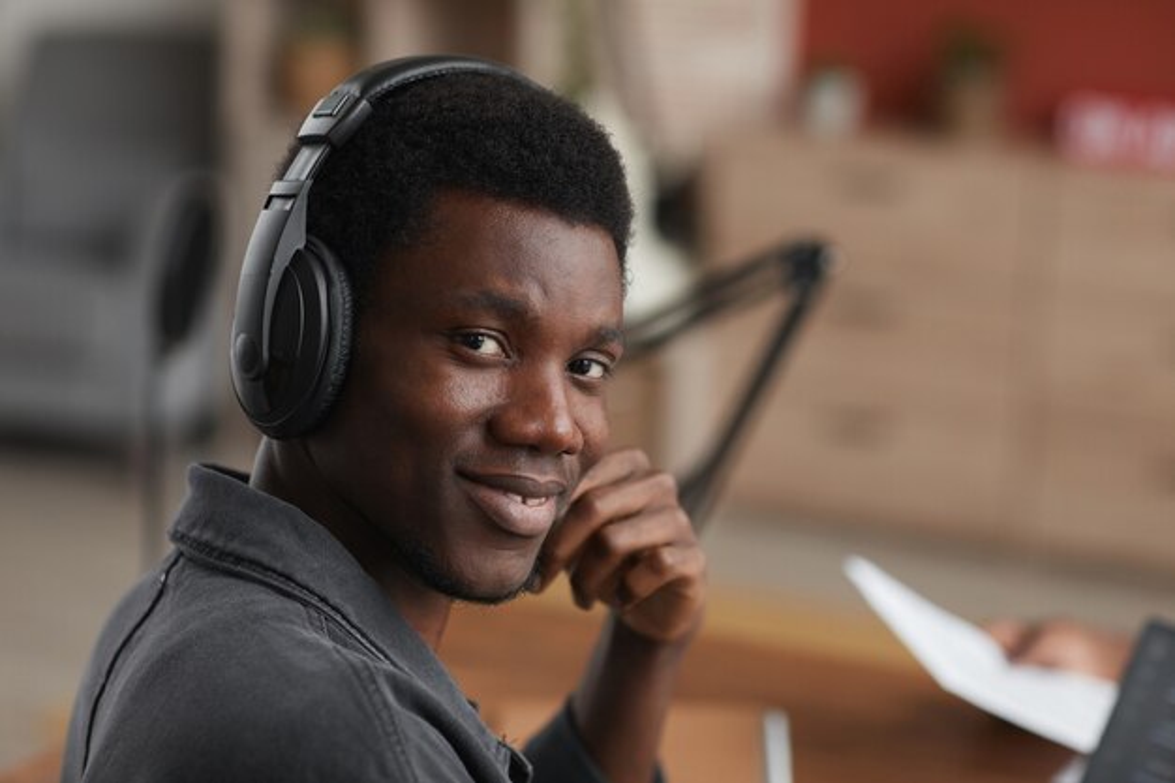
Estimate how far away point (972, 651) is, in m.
2.25
